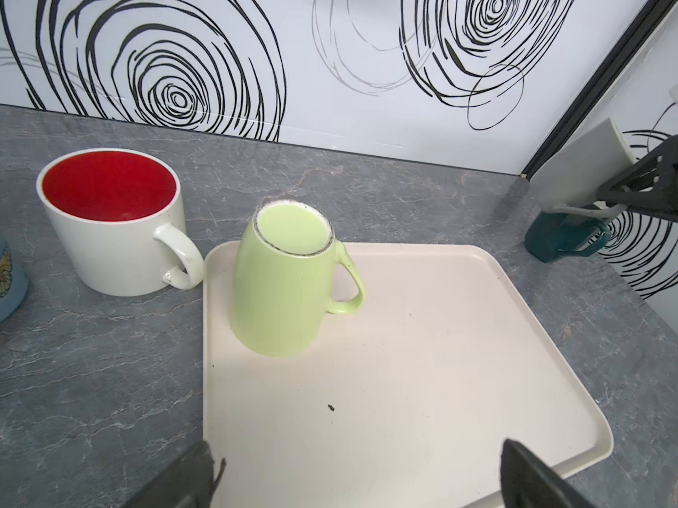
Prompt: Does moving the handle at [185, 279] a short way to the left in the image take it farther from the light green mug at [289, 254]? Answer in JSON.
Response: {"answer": "yes"}

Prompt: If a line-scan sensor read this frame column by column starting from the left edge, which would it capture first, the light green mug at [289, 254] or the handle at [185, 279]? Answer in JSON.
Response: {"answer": "the handle"}

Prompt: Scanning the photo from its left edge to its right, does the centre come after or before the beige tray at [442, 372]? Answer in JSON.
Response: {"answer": "before"}

